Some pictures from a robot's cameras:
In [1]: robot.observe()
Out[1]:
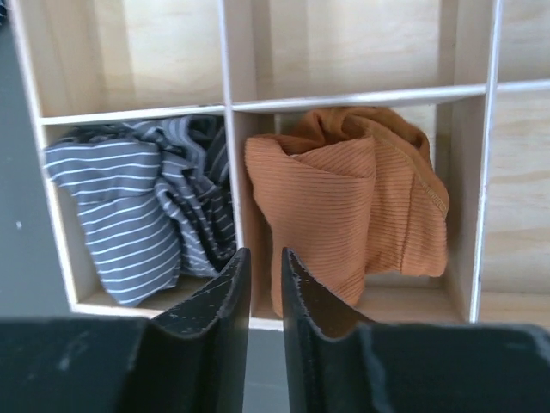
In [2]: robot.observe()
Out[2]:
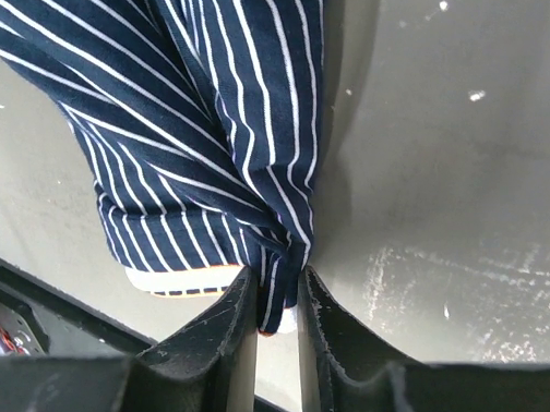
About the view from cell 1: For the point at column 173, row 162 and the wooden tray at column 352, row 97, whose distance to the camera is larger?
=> The point at column 173, row 162
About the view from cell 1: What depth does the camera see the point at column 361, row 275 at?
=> 0.171 m
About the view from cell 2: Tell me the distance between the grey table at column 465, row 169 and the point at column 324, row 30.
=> 0.049 m
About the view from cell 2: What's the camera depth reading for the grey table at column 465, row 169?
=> 0.105 m
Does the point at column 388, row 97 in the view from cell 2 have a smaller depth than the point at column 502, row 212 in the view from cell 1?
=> Yes
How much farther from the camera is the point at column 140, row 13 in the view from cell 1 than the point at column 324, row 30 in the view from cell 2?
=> 0.097 m
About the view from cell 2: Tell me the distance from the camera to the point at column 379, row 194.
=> 0.122 m
